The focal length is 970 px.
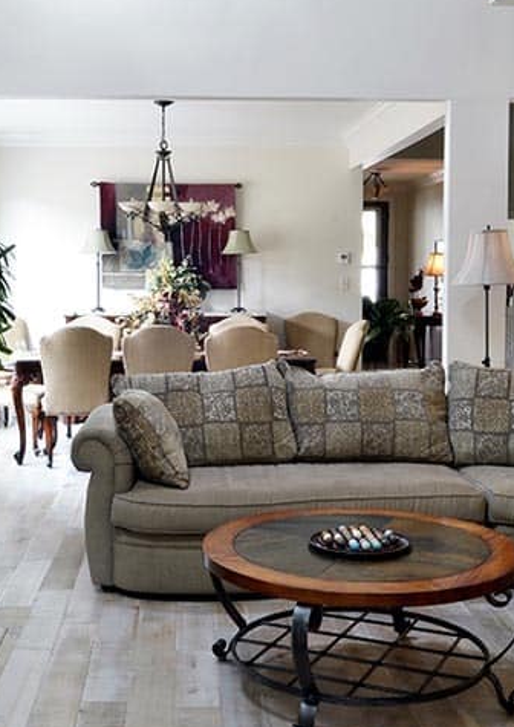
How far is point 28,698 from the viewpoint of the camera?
3022 mm

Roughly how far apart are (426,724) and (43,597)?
1694 mm

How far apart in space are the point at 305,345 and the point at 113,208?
2.25 metres

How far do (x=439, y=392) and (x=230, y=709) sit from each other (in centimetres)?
215

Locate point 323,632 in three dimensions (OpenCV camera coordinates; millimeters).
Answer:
(231, 943, 3475)

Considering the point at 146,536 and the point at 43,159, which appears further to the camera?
the point at 43,159

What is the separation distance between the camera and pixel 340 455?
4.49 m

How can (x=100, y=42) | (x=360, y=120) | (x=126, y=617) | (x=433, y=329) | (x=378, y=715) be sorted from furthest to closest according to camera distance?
(x=433, y=329)
(x=360, y=120)
(x=100, y=42)
(x=126, y=617)
(x=378, y=715)

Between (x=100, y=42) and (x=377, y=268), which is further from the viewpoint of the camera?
(x=377, y=268)

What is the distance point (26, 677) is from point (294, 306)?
6603mm

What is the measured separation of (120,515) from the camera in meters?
3.94

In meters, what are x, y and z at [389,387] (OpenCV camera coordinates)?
(0.63, 0.11, 4.64)

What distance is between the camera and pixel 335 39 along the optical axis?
205 inches

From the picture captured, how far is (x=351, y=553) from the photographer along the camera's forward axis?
3.07 meters

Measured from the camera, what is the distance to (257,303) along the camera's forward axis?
9.45 metres

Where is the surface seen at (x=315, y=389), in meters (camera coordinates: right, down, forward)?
(0.28, 0.12, 4.59)

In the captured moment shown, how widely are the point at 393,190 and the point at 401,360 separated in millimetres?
2463

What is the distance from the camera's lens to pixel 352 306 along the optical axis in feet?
31.3

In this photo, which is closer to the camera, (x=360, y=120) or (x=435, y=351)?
(x=360, y=120)

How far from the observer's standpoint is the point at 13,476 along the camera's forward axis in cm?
620

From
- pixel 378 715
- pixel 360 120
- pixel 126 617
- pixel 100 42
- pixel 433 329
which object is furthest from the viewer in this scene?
pixel 433 329

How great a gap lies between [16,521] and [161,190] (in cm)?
425

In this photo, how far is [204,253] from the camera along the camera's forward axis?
30.5 ft
